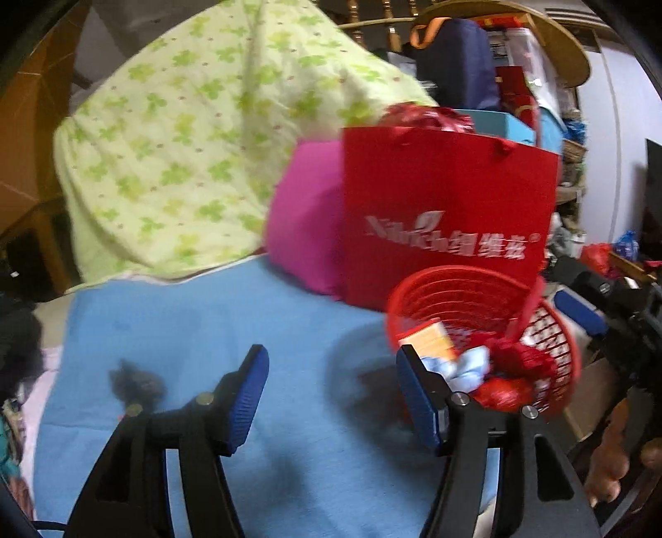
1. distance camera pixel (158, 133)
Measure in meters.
approximately 0.685 meters
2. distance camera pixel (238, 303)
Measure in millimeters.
approximately 529 millimeters
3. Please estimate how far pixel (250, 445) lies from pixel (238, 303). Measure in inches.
approximately 13.2 inches
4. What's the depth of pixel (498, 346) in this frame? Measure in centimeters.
approximately 23.6 centimeters
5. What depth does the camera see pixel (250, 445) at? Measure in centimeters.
approximately 24.8 centimeters
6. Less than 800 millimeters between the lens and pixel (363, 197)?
yep
